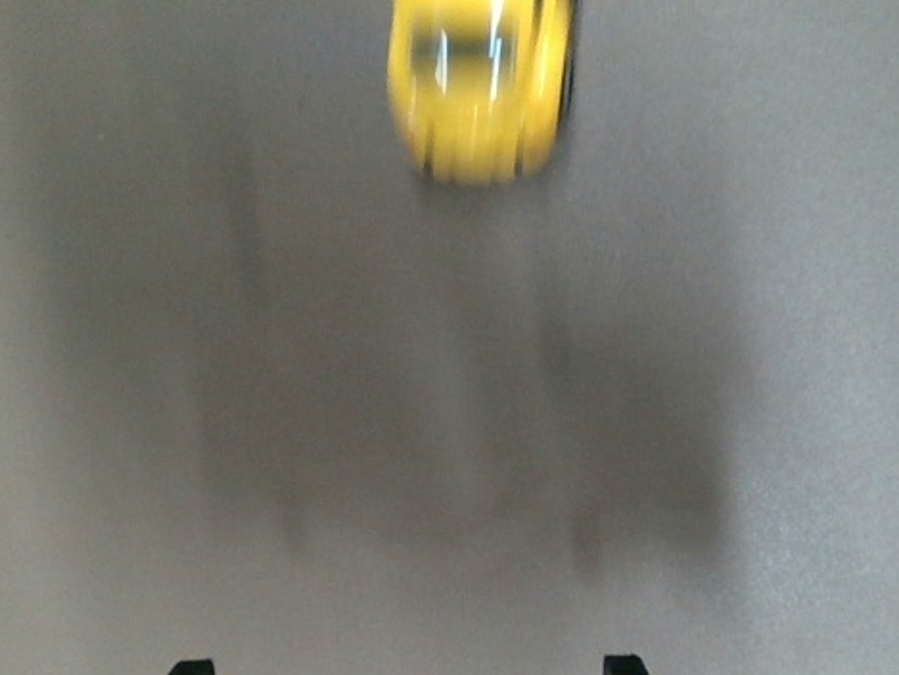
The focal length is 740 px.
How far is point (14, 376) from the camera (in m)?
0.238
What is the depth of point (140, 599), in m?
0.232
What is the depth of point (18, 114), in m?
0.233
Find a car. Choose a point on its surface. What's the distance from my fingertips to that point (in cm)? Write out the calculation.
Where the fingertips would meet: pixel (412, 674), depth ≈ 16.4 cm
Car: pixel (480, 60), depth ≈ 17.7 cm
Forward = object depth − fingertip depth = 17.7 − 16.4 = 1.3 cm
Right of the fingertips ≈ 1.5 cm
Down from the fingertips ≈ -14.2 cm
Distance = √(forward² + right² + down²) = √(1.3² + 1.5² + (-14.2)²) = 14.3 cm
